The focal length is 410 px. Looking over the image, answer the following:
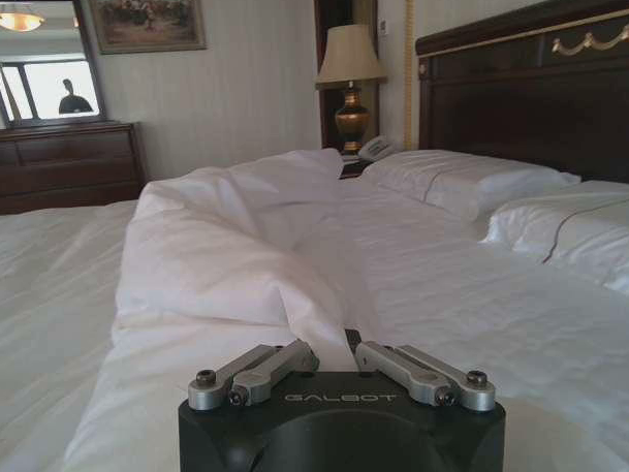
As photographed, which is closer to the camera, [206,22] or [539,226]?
[539,226]

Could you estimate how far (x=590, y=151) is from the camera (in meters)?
1.277

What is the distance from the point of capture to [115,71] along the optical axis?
10.266 feet

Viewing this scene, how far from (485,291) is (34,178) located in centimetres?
302.7

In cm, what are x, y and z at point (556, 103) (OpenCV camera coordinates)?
(80.4, -44.0, 135.8)

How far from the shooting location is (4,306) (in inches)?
29.44

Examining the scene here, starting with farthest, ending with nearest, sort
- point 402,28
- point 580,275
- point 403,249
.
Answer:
1. point 402,28
2. point 403,249
3. point 580,275

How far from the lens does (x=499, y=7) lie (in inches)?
62.10

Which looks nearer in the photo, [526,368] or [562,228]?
[526,368]

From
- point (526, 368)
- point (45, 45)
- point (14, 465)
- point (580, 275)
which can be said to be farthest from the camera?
point (45, 45)

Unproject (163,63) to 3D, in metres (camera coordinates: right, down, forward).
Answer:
(-1.206, -1.378, 3.218)

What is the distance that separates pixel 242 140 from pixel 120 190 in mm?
1134

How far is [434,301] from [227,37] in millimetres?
3226

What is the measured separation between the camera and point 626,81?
1145 mm

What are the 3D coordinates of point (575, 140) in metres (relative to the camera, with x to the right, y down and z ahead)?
(0.843, -0.307, 1.317)

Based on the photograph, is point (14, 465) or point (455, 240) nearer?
point (14, 465)

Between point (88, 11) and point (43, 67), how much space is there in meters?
0.526

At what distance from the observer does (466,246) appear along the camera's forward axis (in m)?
1.028

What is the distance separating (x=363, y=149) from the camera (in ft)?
7.554

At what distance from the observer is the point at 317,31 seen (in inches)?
134.99

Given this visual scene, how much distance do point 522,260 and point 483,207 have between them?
0.353m

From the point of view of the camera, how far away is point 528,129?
1486 millimetres

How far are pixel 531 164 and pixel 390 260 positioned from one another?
0.800 meters
